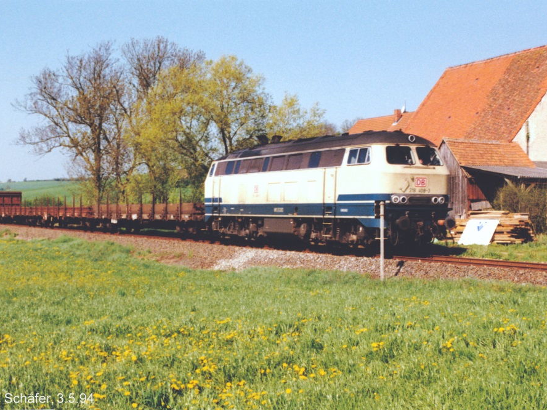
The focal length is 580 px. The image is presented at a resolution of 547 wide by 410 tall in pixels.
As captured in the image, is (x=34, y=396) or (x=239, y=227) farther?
(x=239, y=227)

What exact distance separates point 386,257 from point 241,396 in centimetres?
1308

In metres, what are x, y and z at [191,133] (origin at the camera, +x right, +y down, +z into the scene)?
(-5.89, -5.10, 41.67)

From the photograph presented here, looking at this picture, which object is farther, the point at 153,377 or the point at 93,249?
the point at 93,249

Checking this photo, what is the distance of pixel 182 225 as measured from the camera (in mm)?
29709

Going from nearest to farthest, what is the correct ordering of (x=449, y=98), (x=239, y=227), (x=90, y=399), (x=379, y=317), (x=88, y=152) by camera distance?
1. (x=90, y=399)
2. (x=379, y=317)
3. (x=239, y=227)
4. (x=449, y=98)
5. (x=88, y=152)

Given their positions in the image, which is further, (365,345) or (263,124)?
(263,124)

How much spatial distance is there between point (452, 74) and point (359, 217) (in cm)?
2949

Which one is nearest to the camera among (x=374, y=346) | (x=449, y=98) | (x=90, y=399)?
(x=90, y=399)

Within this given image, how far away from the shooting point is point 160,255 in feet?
80.9

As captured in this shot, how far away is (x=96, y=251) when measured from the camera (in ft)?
81.3

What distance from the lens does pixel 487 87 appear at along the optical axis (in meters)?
38.4

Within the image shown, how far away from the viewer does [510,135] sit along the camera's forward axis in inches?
1294

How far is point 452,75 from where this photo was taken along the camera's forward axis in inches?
1712

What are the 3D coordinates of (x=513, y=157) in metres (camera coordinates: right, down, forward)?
(12.77, -2.51, 31.01)

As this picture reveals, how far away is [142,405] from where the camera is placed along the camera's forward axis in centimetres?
584

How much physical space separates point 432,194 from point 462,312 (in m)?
9.80

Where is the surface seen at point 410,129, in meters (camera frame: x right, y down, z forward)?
(9.78, -5.39, 41.55)

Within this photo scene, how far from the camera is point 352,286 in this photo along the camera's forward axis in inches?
539

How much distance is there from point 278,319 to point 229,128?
33.3 m

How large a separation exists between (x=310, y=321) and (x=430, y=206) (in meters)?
10.5

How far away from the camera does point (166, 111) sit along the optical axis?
134 feet

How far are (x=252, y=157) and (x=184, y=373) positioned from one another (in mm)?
17163
